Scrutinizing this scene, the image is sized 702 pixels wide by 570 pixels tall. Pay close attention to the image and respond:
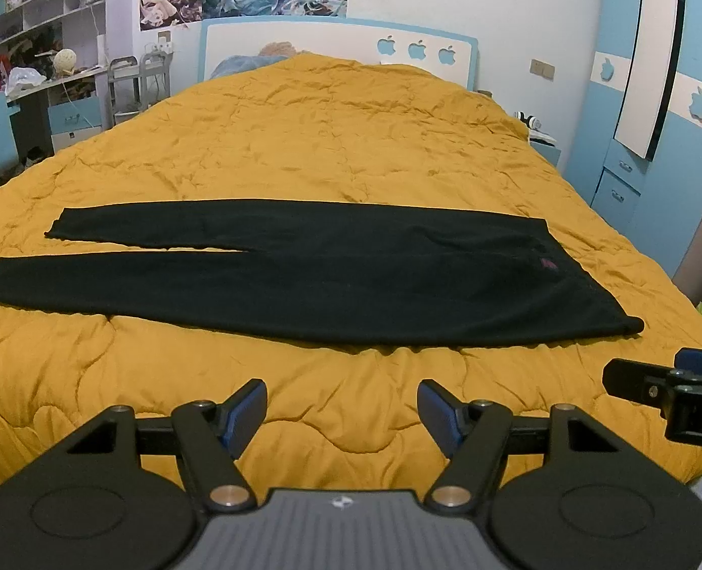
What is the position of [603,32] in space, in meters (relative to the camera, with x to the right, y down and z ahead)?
(1.513, -1.522, 1.475)

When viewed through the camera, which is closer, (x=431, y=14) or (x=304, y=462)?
(x=304, y=462)

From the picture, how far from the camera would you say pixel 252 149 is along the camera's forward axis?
87.2cm

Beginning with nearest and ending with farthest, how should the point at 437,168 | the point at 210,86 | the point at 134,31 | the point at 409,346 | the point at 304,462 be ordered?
the point at 304,462, the point at 409,346, the point at 437,168, the point at 210,86, the point at 134,31

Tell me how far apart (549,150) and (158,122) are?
1.790 metres

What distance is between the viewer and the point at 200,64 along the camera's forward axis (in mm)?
1760

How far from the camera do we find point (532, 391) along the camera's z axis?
0.314 metres

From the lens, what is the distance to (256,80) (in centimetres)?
132.3

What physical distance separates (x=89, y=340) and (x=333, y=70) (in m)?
1.555

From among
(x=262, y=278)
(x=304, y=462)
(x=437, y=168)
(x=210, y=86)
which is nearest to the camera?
(x=304, y=462)

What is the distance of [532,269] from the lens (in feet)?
1.646

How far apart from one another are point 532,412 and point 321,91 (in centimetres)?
143.7

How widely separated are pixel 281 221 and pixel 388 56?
65.62 inches

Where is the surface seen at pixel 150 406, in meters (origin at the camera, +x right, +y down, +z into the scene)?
(-0.157, 0.095, 0.253)

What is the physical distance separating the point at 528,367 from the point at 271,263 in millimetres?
321

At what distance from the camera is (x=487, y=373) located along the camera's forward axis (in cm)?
33.2

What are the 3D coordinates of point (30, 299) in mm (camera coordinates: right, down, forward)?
(-375, 13, 322)

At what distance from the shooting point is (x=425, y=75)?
1553mm

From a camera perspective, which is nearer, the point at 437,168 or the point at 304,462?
the point at 304,462

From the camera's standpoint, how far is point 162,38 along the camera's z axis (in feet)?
5.509

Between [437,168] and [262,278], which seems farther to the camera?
[437,168]

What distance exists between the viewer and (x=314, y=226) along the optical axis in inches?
22.31

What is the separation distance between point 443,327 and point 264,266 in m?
0.224
